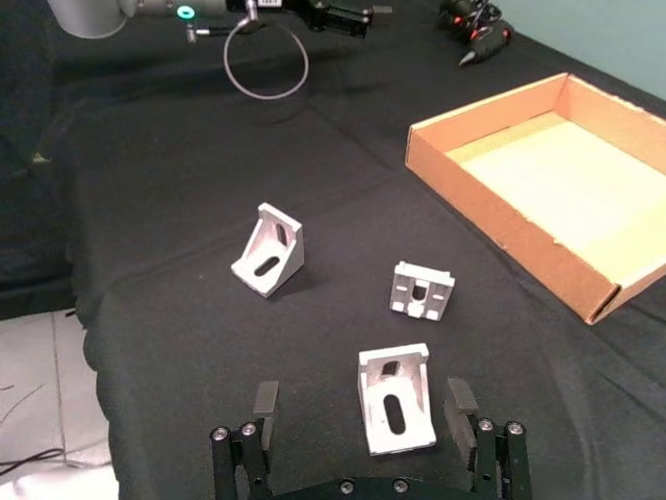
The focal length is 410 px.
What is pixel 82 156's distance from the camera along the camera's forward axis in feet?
1.26

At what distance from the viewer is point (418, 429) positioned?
21.3 cm

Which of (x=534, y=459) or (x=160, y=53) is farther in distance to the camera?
(x=160, y=53)

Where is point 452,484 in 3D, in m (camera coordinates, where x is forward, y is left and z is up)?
(0.204, -0.060, -0.118)

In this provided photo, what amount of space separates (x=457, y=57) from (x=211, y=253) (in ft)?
1.38

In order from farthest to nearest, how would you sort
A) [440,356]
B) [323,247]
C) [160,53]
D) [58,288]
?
[58,288], [160,53], [323,247], [440,356]

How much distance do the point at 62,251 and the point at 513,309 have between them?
3.885 ft

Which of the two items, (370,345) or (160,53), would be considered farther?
(160,53)

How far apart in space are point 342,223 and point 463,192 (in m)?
0.10

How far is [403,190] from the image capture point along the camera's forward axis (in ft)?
1.16

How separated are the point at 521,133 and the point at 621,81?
0.19 m

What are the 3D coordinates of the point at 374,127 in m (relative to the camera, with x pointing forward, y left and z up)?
(0.417, -0.043, 0.126)

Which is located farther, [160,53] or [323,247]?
[160,53]

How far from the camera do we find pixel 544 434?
220mm

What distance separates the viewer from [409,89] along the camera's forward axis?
471 mm

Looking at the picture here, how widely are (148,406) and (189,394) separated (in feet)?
0.08

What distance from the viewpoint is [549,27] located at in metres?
0.83

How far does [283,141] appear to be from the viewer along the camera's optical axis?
15.74 inches

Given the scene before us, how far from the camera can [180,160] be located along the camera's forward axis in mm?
380

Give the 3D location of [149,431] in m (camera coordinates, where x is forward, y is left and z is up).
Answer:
(0.223, 0.100, -0.099)

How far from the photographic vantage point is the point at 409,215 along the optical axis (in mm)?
332

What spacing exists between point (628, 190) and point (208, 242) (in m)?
0.36

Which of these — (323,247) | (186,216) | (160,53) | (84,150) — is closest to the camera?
(323,247)
